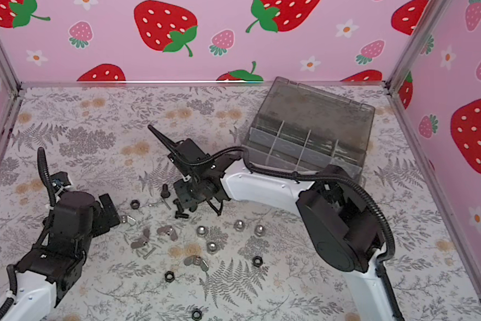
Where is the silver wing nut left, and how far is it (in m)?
(140, 241), 0.906 m
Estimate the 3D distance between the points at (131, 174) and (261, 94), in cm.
47.2
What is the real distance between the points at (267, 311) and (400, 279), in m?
0.305
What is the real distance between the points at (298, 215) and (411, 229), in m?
0.550
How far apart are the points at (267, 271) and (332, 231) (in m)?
0.379
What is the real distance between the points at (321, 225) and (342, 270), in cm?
8.3
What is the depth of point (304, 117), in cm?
116.2
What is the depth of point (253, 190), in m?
0.652
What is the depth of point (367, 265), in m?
0.567
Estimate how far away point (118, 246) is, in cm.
91.2
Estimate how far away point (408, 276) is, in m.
0.871
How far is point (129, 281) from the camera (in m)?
0.865
